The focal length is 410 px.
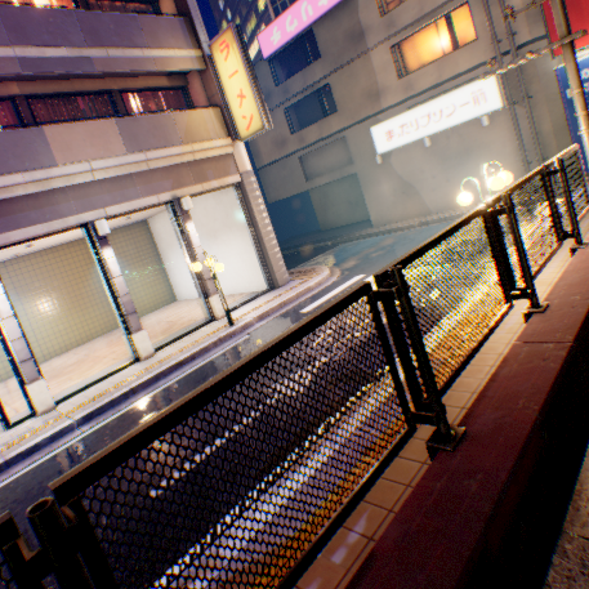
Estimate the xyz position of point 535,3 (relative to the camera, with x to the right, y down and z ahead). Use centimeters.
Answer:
(472, -578, 815)

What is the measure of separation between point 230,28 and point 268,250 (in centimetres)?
747

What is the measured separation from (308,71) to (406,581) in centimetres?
2480

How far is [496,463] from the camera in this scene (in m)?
2.78

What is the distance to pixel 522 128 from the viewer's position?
17516 mm

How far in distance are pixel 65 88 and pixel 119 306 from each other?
22.6 feet

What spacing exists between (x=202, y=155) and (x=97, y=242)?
15.5 feet

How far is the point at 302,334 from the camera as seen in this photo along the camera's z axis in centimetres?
242

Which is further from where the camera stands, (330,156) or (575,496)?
(330,156)

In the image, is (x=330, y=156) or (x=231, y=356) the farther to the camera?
(x=330, y=156)

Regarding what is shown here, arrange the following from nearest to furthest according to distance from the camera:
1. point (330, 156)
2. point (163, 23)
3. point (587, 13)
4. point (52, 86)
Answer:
point (52, 86)
point (163, 23)
point (587, 13)
point (330, 156)

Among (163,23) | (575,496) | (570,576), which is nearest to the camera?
(570,576)

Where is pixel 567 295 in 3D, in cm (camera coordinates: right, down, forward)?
(296, -1, 479)

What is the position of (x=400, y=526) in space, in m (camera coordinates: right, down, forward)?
(0.59, 1.32, 2.53)

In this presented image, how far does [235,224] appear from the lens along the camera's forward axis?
1584cm

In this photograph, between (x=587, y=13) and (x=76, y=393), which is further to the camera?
(x=587, y=13)

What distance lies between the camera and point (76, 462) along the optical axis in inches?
292

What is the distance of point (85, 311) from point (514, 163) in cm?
1974

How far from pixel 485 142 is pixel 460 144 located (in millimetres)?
1041

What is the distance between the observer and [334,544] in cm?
385

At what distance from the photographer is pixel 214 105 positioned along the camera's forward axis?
14.2 meters

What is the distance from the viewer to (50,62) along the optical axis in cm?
1014

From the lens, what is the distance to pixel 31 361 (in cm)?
979
